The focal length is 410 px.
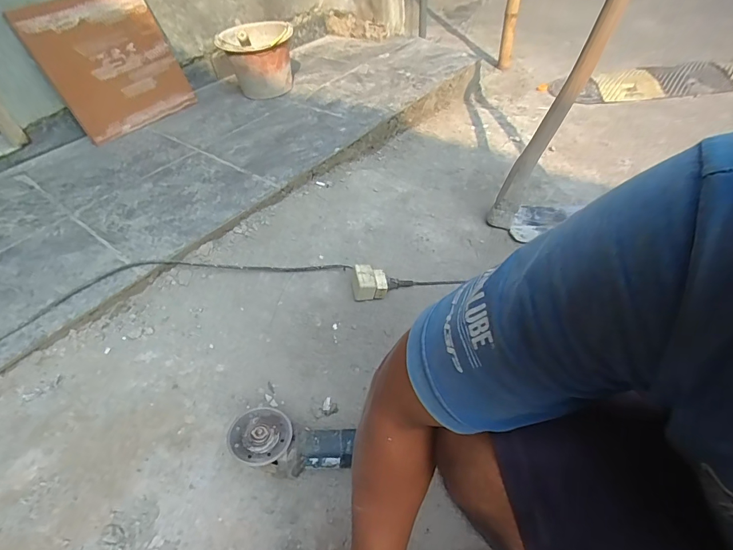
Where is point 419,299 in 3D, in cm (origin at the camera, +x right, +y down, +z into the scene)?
(12.2, 5.6, 92.1)

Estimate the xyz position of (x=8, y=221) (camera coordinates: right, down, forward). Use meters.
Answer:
(-0.991, -0.147, 1.137)

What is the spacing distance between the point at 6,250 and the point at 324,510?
104.0 centimetres

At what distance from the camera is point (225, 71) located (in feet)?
5.970

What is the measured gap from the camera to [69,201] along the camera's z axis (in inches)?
46.53

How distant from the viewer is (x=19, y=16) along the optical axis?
1.289 metres

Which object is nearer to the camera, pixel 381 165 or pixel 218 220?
pixel 218 220

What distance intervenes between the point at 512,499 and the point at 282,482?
476 millimetres

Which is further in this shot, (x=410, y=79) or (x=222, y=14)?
(x=222, y=14)

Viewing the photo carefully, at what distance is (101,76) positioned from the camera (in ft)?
4.744

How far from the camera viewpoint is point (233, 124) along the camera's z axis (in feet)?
4.826

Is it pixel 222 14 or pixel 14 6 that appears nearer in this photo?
pixel 14 6

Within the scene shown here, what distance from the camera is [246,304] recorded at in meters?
0.898

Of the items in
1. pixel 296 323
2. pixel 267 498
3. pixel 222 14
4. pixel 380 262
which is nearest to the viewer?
pixel 267 498

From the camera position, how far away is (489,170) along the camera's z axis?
4.196 ft

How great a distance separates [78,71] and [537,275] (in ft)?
5.764

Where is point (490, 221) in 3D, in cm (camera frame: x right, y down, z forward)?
(33.5, -14.3, 109.7)

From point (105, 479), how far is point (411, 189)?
960 millimetres

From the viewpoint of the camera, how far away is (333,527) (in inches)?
24.54

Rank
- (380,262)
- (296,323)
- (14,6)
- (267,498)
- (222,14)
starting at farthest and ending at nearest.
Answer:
1. (222,14)
2. (14,6)
3. (380,262)
4. (296,323)
5. (267,498)

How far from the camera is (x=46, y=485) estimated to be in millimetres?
650

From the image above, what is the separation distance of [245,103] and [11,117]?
2.499ft

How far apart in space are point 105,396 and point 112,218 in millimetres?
544
